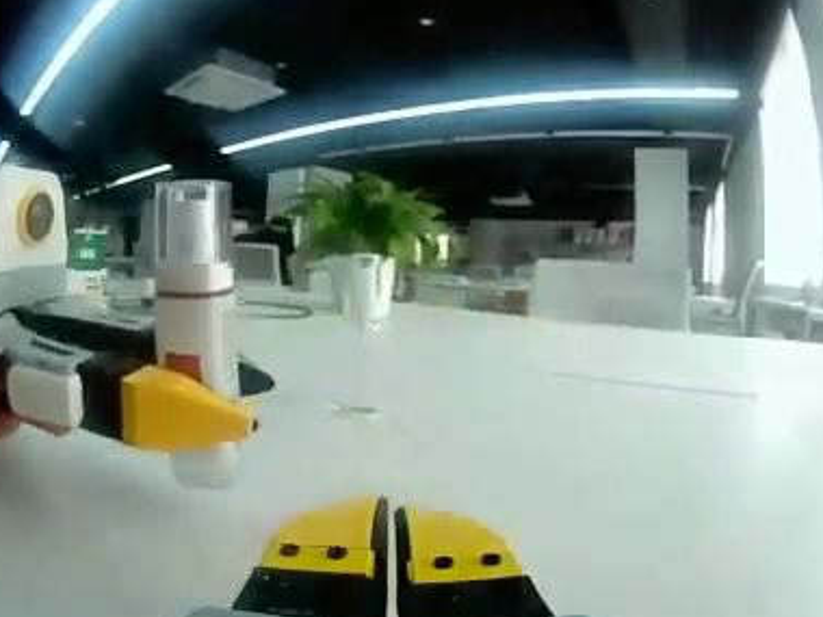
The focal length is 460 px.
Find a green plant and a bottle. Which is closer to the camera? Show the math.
Green plant: at (362, 215), depth ~ 90.8 cm
Bottle: at (193, 306), depth ~ 15.7 cm
Depths: 15.7 < 90.8
Closer to the camera: bottle
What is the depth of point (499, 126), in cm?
427.7
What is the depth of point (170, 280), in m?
0.15
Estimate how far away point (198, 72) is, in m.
3.24
